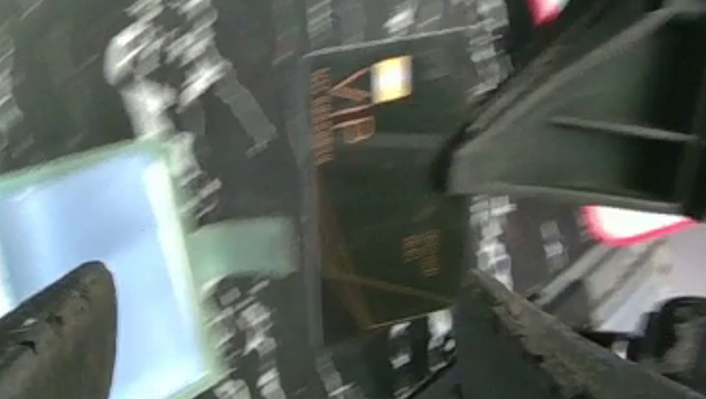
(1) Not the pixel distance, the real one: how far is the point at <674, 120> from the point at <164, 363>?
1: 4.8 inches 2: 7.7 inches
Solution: 2
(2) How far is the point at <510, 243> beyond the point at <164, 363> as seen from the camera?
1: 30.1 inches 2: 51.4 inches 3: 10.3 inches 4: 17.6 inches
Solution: 3
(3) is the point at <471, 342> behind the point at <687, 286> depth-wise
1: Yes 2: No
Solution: 2
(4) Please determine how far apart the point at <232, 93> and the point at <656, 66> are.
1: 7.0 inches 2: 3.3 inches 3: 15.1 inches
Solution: 1
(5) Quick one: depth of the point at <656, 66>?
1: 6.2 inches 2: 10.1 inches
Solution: 2
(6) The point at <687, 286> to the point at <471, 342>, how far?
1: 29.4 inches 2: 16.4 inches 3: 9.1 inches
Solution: 1
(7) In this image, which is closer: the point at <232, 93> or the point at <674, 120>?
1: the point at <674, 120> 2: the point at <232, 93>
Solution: 1
